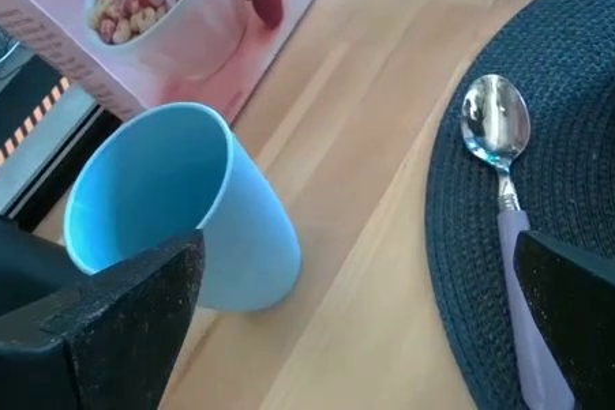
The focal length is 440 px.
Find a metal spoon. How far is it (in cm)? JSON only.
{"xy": [497, 130], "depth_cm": 22.8}
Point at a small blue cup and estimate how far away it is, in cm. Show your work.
Position in the image: (183, 211)
Endpoints: (80, 171), (294, 232)
Apparent span = √((294 − 80)² + (232 − 171)²) = 223 px
Actual span ≈ 10.4 cm
Distance = focal length × actual span / apparent span = 440 × 10.4 / 223 = 20.5 cm
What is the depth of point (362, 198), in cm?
25.3
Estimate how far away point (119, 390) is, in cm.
7.2
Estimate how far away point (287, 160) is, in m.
0.287
